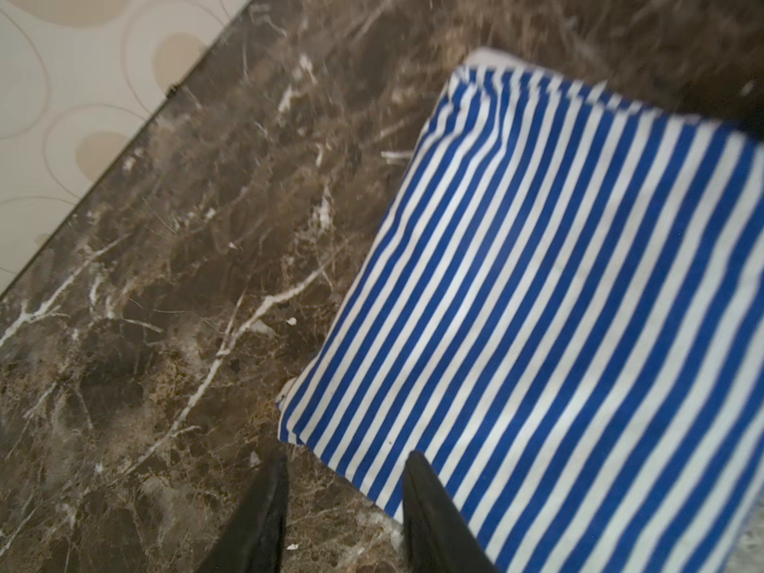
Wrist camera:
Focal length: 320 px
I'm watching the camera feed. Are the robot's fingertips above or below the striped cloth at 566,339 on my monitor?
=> below
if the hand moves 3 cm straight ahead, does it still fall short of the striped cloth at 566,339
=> yes
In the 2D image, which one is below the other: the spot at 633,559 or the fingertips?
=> the spot at 633,559
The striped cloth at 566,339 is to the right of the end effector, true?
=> yes
